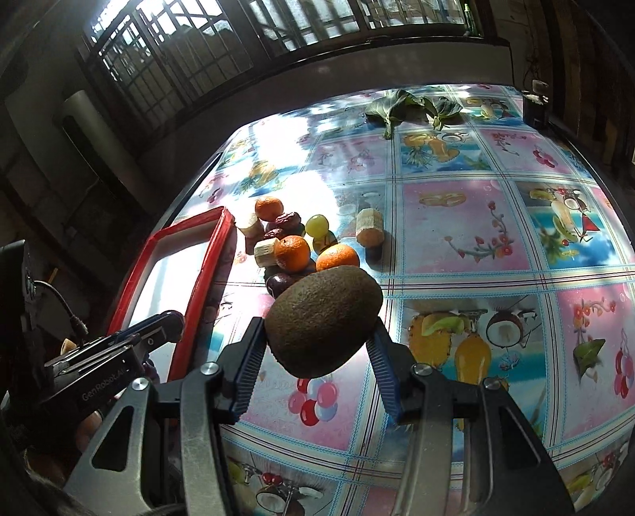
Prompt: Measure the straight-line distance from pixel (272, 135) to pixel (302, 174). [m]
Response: 0.248

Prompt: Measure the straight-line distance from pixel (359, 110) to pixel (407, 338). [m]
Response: 0.467

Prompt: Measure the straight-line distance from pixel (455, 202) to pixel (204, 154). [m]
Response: 1.747

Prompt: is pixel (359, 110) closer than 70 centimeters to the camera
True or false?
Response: True.

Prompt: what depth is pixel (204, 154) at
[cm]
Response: 151.4

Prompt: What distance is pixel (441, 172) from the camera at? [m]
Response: 0.258

